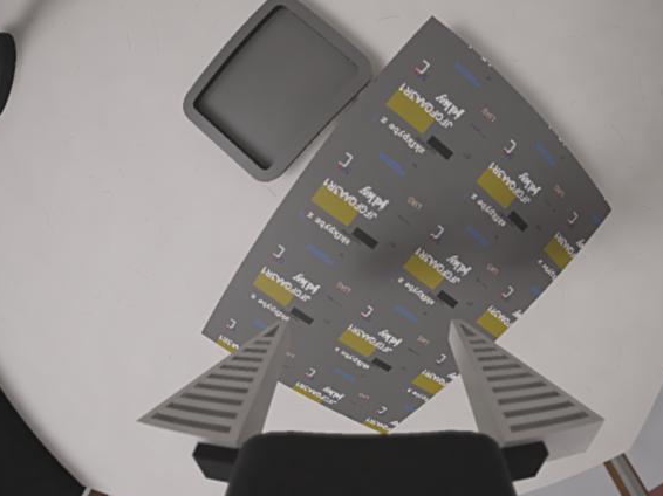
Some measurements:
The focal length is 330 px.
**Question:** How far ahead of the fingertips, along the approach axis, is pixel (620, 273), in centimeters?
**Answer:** 7.4

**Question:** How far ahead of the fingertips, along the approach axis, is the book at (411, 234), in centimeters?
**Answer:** 4.4

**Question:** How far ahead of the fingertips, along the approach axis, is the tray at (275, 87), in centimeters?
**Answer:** 6.3

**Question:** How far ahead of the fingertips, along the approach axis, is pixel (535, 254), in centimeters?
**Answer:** 4.6

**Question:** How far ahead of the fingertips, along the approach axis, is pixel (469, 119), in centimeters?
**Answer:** 4.3

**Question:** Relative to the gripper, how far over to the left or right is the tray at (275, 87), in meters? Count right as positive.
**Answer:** -0.052

